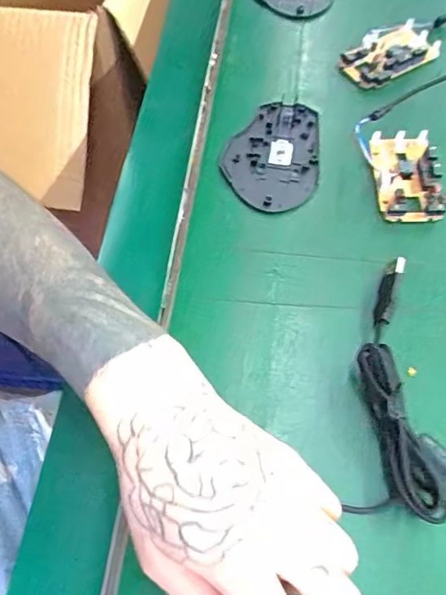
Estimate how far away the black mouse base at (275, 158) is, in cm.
36.5
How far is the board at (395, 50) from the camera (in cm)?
40.8
